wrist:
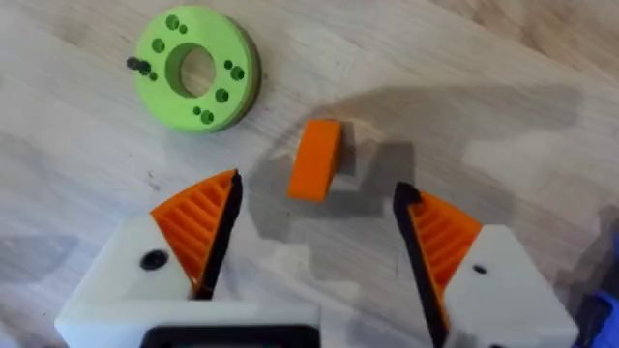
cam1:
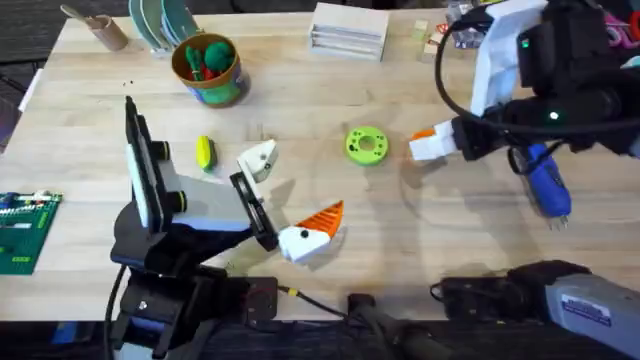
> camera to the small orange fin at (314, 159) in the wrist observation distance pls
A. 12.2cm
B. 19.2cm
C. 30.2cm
B.
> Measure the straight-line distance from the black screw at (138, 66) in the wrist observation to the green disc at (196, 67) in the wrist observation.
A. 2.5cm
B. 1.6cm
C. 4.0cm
C.
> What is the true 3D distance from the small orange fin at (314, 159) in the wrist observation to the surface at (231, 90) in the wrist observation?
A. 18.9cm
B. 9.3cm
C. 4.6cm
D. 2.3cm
B.
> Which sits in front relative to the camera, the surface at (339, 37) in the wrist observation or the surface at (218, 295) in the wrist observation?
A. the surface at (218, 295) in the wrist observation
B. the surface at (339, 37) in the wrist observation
B.
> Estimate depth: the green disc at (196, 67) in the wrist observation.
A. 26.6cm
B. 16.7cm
A.
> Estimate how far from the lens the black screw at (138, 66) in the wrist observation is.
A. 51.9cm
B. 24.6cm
B.
